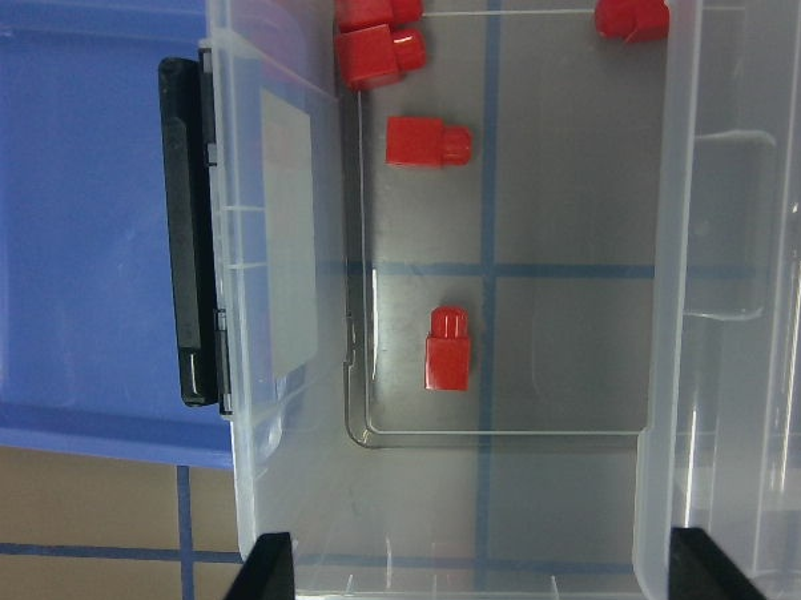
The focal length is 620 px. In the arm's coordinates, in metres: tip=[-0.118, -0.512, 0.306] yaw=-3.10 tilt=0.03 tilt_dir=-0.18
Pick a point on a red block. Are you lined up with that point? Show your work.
Red block: pixel (447, 345)
Going straight down, the gripper lands at: (461, 362)
Gap right in the image ≈ -0.008 m
Gap up in the image ≈ 0.012 m
Image right, in the arm's axes = (cos(yaw), sin(yaw)) = (cos(-3.10), sin(-3.10)) = (-0.999, -0.042)
Image up, in the arm's axes = (-sin(yaw), cos(yaw)) = (0.042, -0.999)
Move = gap right × image right + gap up × image up = -0.008 × (-0.999, -0.042) + 0.012 × (0.042, -0.999) = (0.008, -0.012) m
Target = tip + move = (-0.118, -0.512) + (0.008, -0.012) = (-0.110, -0.524) m
Distance to move = √(0.008² + (-0.012)²) = 0.014 m
Lined up (within 0.02 m)? 0.014 < 0.02, so yes
